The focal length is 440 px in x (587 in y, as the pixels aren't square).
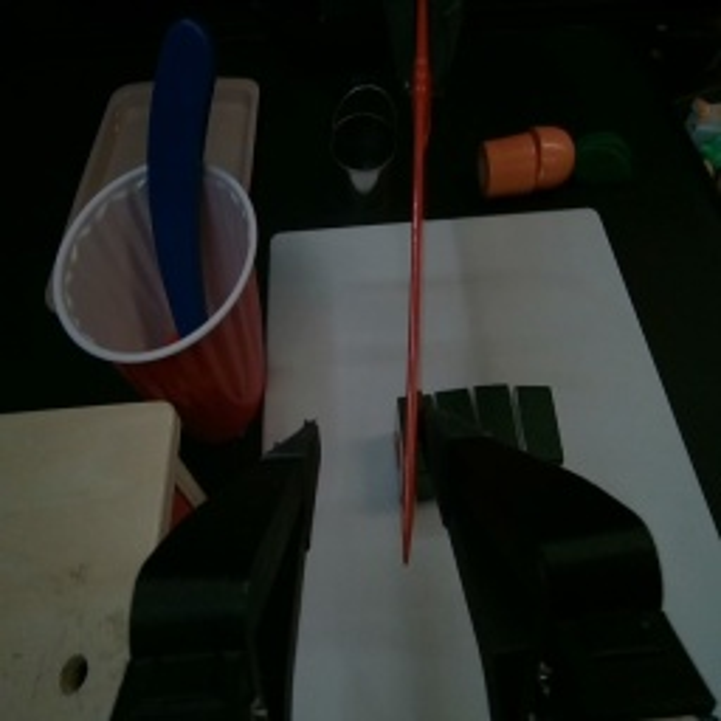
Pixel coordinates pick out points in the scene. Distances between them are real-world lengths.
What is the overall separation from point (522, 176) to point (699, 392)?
0.177 meters

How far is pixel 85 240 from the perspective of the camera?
22.4 cm

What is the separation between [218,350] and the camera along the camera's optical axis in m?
0.212

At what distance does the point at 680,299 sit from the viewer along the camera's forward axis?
0.330 meters

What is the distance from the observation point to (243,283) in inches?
8.13

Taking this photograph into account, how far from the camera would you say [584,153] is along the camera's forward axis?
0.367m

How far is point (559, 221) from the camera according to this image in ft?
1.185

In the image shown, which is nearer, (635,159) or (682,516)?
(682,516)

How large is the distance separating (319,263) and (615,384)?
0.227 m

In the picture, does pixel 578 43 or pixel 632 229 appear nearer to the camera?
pixel 632 229

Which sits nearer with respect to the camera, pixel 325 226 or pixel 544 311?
pixel 544 311

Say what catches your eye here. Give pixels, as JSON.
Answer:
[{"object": "blade", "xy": [418, 283]}]

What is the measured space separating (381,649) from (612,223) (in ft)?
1.035

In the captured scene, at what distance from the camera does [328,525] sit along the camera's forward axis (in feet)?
0.862

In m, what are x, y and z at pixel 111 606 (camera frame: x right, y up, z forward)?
(-0.086, -0.062, 0.148)

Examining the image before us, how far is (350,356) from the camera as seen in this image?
312 millimetres

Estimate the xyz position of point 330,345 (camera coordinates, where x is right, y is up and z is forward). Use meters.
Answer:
(-0.022, 0.013, 0.316)

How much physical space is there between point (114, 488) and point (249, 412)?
11.8cm
